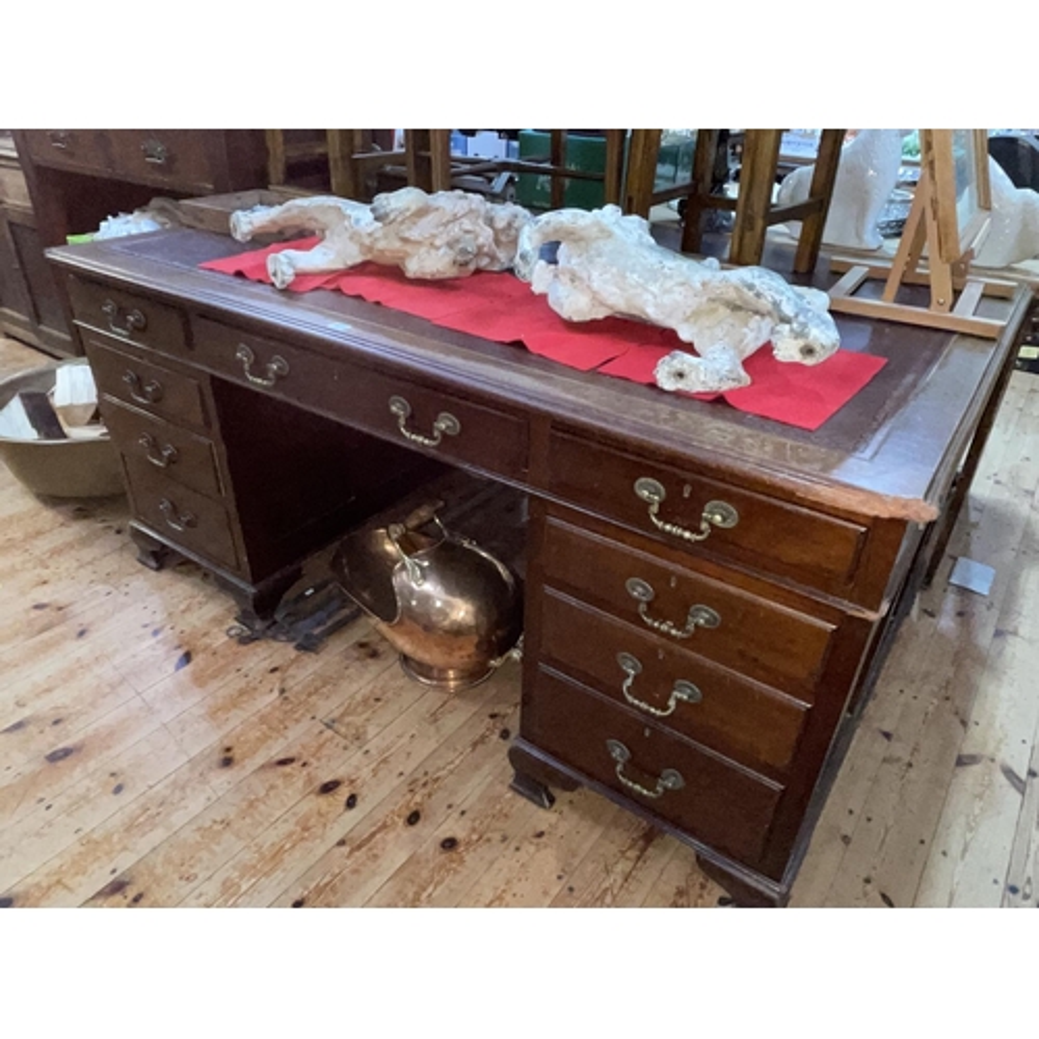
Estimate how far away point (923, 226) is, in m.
1.172
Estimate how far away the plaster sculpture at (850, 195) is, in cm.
156.5
